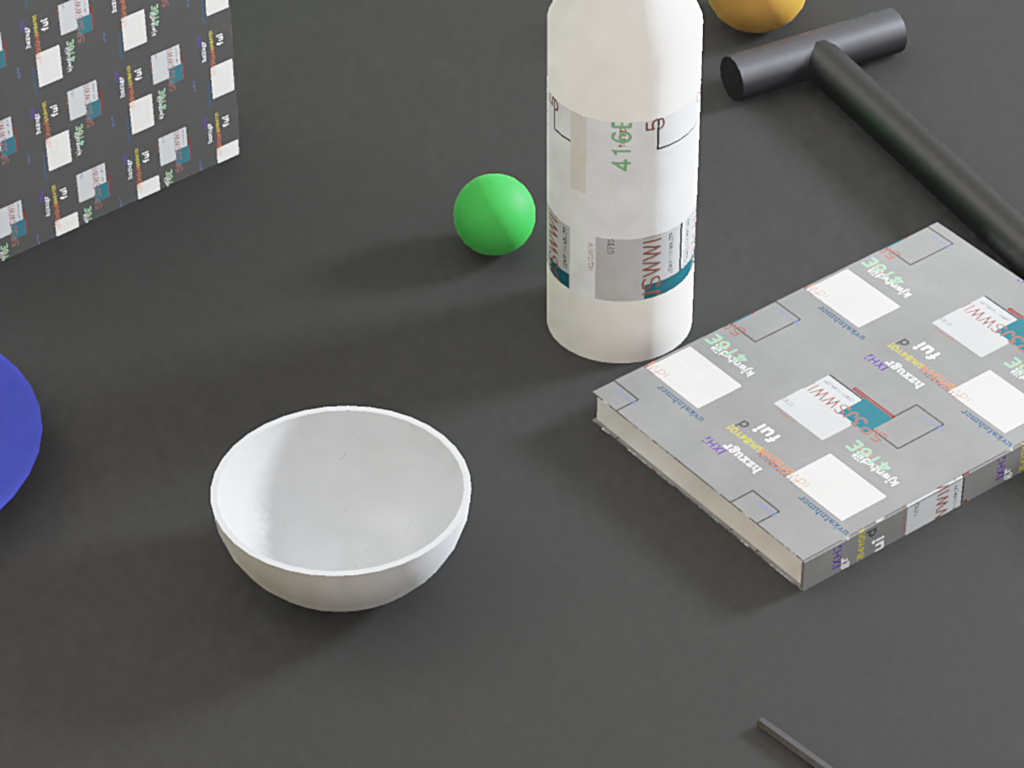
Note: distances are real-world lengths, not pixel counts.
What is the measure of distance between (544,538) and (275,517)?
0.130 metres

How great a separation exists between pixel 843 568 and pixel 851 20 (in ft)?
1.467

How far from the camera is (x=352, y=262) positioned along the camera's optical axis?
176.3 centimetres

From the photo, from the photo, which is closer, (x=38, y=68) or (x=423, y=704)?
(x=423, y=704)

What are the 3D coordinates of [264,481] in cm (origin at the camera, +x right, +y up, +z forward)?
(-11.9, -4.7, 158.3)

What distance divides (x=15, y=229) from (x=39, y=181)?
0.097 ft

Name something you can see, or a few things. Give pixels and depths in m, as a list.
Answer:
- book (841,406): 1.635 m
- bowl (341,506): 1.596 m

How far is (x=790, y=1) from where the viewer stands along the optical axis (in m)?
1.908

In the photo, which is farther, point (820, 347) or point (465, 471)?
point (820, 347)

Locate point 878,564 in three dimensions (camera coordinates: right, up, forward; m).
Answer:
(0.176, -0.087, 1.572)

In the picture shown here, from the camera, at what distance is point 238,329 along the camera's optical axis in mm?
1718

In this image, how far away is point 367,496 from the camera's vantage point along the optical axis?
1.596 meters

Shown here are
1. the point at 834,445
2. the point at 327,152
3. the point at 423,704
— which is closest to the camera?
the point at 423,704

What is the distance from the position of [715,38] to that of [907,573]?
475 mm

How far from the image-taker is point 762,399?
163.9cm

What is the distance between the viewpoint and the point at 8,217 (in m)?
1.751

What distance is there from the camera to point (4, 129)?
5.640 ft

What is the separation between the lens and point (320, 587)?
4.923 ft
